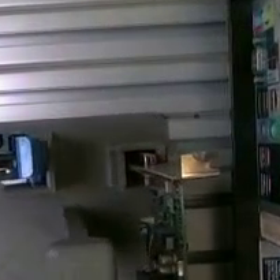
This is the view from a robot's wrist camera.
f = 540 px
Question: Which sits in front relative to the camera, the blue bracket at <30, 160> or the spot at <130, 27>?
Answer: The blue bracket at <30, 160>

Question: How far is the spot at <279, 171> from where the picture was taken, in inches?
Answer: 13.2 in

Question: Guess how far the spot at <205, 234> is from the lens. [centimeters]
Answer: 38.4 cm

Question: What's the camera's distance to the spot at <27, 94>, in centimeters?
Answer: 36.4 cm

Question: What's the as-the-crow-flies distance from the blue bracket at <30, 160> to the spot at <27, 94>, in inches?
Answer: 6.8 in

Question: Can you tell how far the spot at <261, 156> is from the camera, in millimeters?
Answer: 359 mm

